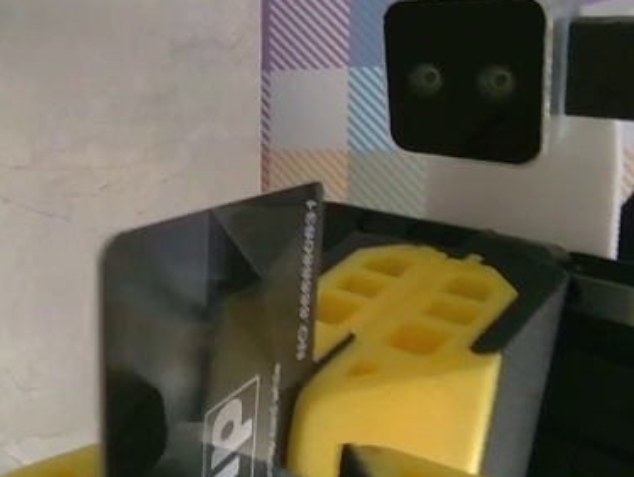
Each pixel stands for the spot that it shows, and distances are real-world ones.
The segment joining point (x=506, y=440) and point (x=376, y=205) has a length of 0.604 m.
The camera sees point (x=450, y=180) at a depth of 0.187 m.
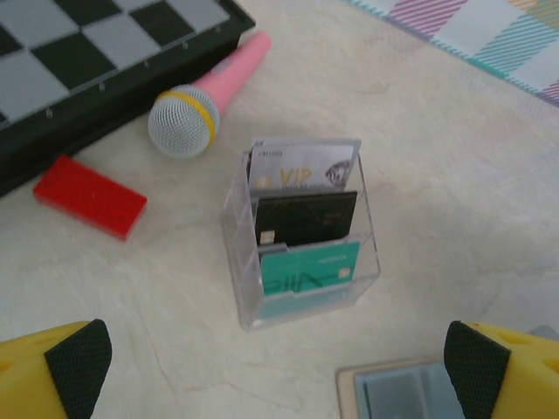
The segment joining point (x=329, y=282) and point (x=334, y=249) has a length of 0.029 m.
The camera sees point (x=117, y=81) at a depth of 0.240 m.
